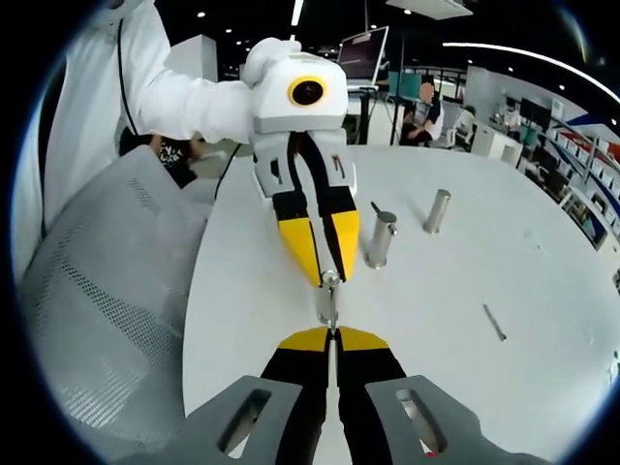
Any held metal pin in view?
yes
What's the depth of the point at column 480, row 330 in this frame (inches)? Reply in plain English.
It's roughly 6.0 in from the lens.
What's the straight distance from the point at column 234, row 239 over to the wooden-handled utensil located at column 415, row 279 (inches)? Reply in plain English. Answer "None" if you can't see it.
None
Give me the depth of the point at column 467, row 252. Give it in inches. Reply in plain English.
9.4 in.
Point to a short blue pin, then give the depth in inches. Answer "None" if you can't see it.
None
